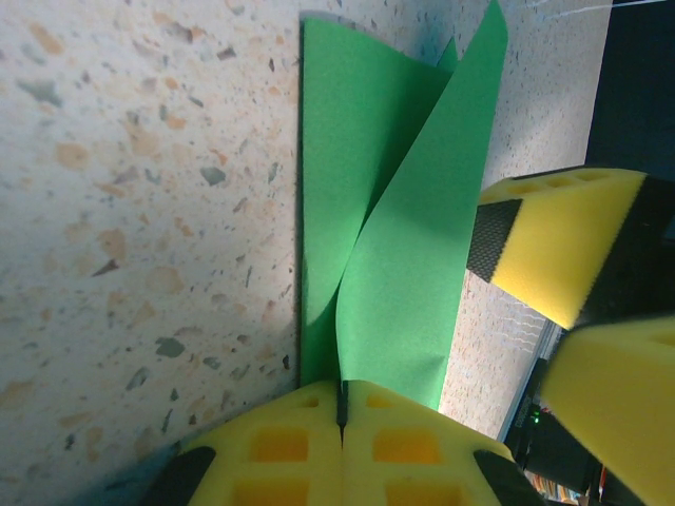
sensor-to-surface at (420, 217) distance	10.0 centimetres.
closer to viewer the surface at (669, 167) vs the surface at (402, 337)	The surface at (402, 337).
sensor-to-surface at (639, 81) distance	51.6 centimetres.
distance from camera to the surface at (551, 226)	13.1 centimetres.
distance from camera to the surface at (444, 350)	11.8 centimetres.
Distance (the surface at (420, 217), the surface at (669, 167))	60.6 centimetres.
the surface at (564, 485) distance from viewpoint	38.3 centimetres.
